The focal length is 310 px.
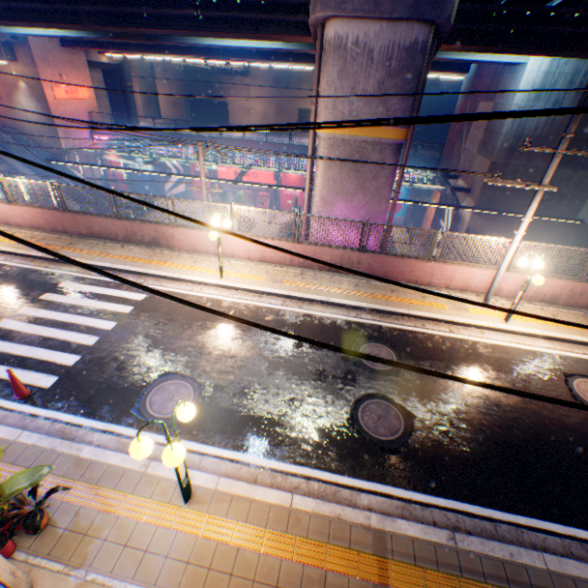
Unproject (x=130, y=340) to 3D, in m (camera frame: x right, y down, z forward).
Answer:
(-4.66, 1.34, 8.84)

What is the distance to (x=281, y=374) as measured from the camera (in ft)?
26.7

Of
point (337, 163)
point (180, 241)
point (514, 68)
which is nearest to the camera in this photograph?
point (337, 163)

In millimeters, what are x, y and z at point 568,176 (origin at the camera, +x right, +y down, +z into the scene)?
(16459, -7044, 18434)

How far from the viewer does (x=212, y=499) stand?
5.45 meters

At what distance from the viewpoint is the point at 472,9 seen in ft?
37.3

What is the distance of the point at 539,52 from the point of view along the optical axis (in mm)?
12310

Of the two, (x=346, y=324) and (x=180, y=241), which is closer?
(x=346, y=324)

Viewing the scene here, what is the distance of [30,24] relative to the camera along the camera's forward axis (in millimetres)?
15000

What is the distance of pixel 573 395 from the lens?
814 cm

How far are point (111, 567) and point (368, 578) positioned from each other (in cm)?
384

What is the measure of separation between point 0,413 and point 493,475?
34.4 feet

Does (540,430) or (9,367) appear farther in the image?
(9,367)

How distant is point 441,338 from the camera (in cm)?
974

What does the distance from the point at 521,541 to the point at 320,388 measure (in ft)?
14.8

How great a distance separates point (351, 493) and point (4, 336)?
32.7ft

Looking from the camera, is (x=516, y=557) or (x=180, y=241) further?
(x=180, y=241)

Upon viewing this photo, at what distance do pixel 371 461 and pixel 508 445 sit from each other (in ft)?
10.4

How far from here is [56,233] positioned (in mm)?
13744

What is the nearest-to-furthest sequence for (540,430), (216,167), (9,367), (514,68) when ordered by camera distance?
(540,430)
(9,367)
(514,68)
(216,167)

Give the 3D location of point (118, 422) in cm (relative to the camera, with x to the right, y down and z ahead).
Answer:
(-381, 279, 677)

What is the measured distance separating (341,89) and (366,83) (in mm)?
791

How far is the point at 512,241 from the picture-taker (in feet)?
31.9
